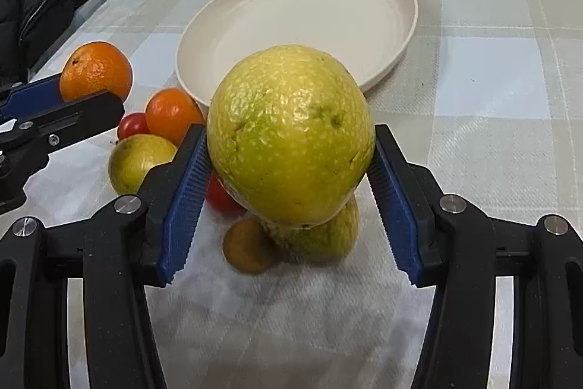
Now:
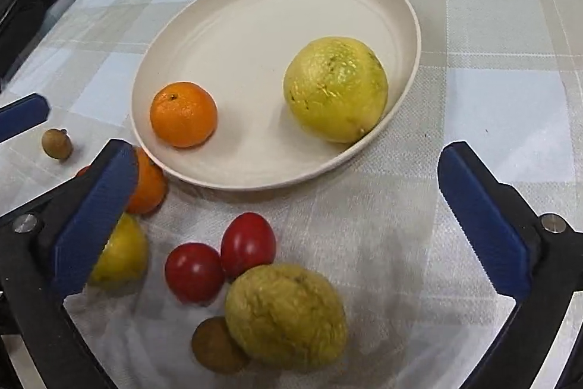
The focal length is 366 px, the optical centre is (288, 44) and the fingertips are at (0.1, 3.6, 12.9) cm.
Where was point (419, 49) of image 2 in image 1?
[416, 21]
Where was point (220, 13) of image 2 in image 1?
out of view
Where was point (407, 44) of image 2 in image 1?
[407, 18]
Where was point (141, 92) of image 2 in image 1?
[184, 58]
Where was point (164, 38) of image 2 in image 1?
[202, 19]
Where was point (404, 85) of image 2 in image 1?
[404, 43]
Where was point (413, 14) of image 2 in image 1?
out of view
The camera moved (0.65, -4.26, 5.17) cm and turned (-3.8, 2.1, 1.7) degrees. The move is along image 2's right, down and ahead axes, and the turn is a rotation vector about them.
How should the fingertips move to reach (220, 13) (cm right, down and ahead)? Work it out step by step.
Same point in image 1: out of view, so can't triangulate
Estimated depth ~ 31.0 cm
Right of the camera = (x - centre x) * depth / focal length = (220 - 288) * 31.0 / 366 = -5.8 cm
Down from the camera = (y - centre y) * depth / focal length = (13 - 44) * 31.0 / 366 = -2.6 cm
Offset = (right, down, depth) - fingertips = (-5.8, -2.6, 31.0) - (0.1, 3.6, 12.9) = (-5.9, -6.2, 18.1) cm
Between the fingers? no
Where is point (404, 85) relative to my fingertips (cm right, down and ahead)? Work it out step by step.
Same point in image 1: (404, 43)
Lens distortion: small
Corrected for the turn = (404, 43) rotated by (3.8, -2.1, -1.7) degrees = (389, 16)
Parallax in y = 16 - 85 = -69 px
Pixels from centre = 16 - 44 = -28 px
Depth = (focal length * move down - pixels from centre * move ahead) / parallax = (366 * (-4.26) - (-28) * 5.17) / (-69) = (-1559.16 - (-144.76)) / (-69) = -1414.4 / (-69) = 20.5 cm
Right of the camera ~ 6.8 cm
Down from the camera ~ 2.4 cm
Offset = (right, down, depth) - fingertips = (6.8, 2.4, 20.5) - (0.1, 3.6, 12.9) = (6.7, -1.2, 7.6) cm
Between the fingers? no
